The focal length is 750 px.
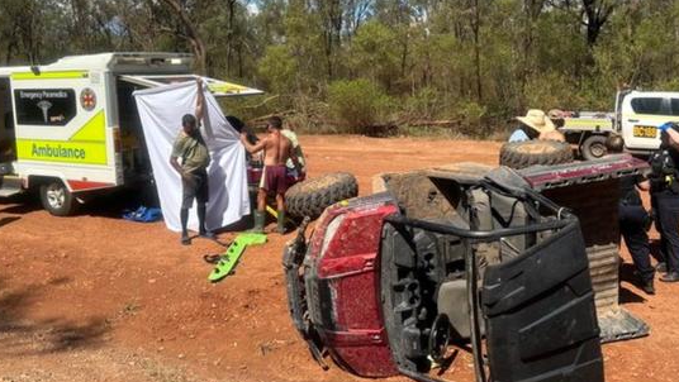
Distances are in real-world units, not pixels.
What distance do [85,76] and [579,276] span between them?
27.6 feet

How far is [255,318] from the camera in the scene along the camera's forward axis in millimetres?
6843

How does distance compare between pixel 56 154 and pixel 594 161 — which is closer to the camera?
pixel 594 161

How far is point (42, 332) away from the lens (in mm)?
6851

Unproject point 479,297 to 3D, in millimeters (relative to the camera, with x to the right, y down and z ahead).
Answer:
(843, 646, 4562)

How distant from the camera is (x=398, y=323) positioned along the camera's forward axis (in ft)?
16.8

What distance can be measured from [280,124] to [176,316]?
3.55m

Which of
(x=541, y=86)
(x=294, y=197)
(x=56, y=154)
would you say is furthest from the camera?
(x=541, y=86)

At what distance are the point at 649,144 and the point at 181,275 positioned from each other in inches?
493

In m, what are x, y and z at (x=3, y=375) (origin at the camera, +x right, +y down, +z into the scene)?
(-2.49, 1.36, 5.46)

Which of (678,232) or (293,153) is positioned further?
(293,153)

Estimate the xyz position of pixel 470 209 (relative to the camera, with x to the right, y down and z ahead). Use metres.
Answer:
(1.02, 0.14, 5.93)

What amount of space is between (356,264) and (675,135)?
158 inches

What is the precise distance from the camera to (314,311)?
5.22 metres

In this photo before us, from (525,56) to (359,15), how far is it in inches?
562

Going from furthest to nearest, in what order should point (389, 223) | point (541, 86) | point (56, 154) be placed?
point (541, 86), point (56, 154), point (389, 223)

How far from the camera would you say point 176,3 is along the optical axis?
33.5 meters

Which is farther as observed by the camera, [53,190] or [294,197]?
[53,190]

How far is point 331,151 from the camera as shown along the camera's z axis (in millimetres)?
20921

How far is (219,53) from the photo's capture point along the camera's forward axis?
133 feet

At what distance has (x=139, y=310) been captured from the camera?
7.33m

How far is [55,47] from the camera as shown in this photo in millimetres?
44976

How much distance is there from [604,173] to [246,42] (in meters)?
36.2
